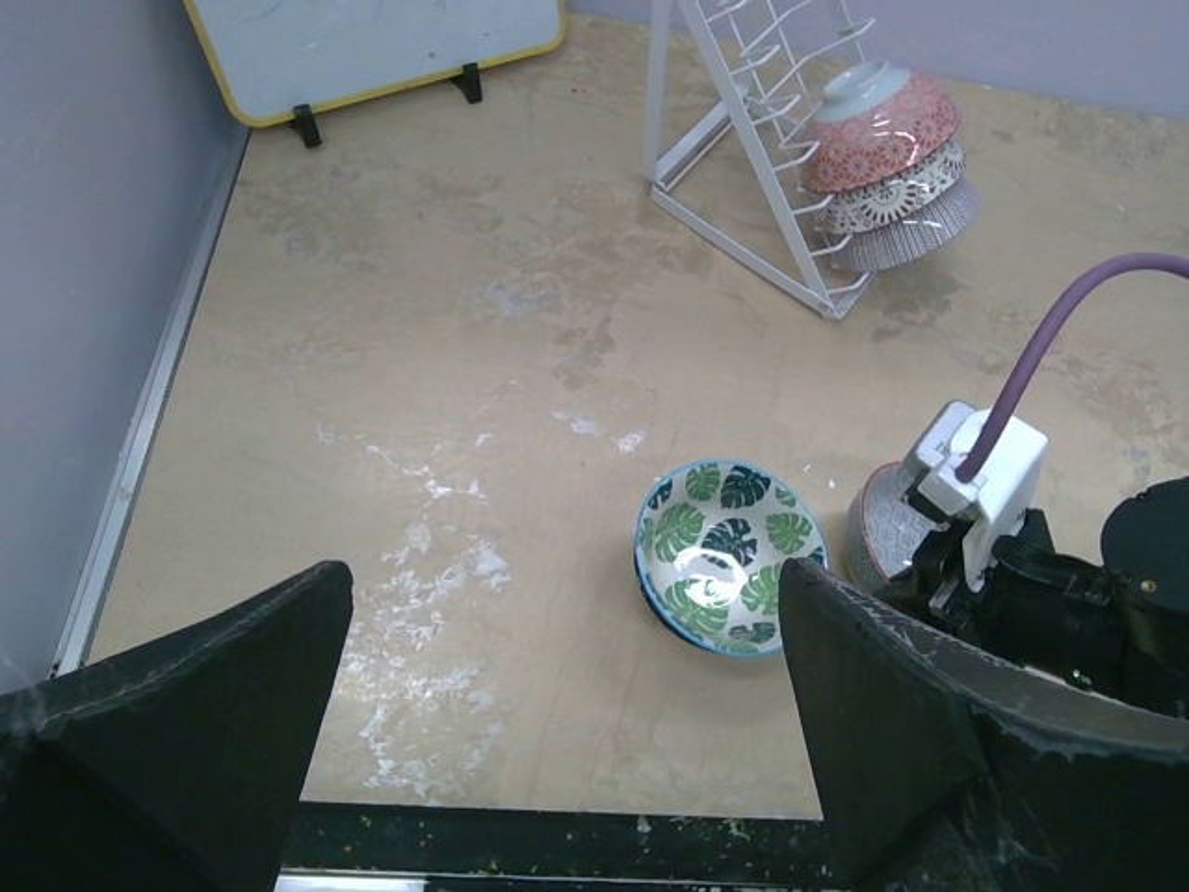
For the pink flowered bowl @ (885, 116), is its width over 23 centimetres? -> no
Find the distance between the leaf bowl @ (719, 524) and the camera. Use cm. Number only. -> 48.8
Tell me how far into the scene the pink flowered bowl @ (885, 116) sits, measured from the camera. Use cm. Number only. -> 49.3
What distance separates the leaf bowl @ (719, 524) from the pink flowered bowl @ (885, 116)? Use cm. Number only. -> 30.3
